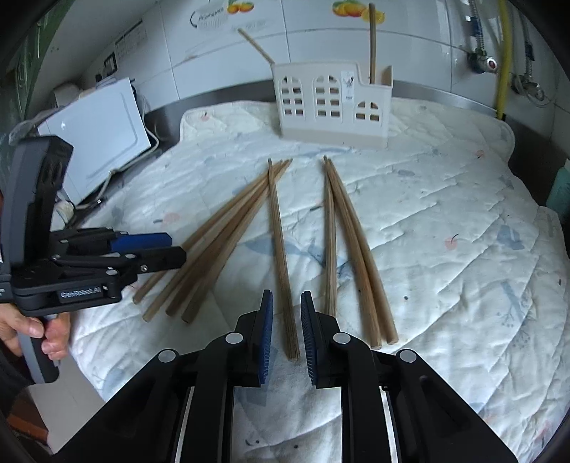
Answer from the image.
Looking at this photo, what's the depth of the spot at [354, 118], in mm? Leave out the unit.
=> 283
Let me know the depth of the spot at [408, 361]. Answer in mm. Leave out the unit.
=> 60
The spot at [358, 303] — depth, in mm? Leave out the unit.
=> 132
How far into the scene is the spot at [435, 357], counting from the camera, in mm? Leave out the unit.
=> 95
Quick sanity check: the spot at [402, 262] more than 300 millimetres out from the camera? (Y/N)
=> N
distance camera the spot at [139, 232]
Answer in mm. Leave out the unit.
=> 218
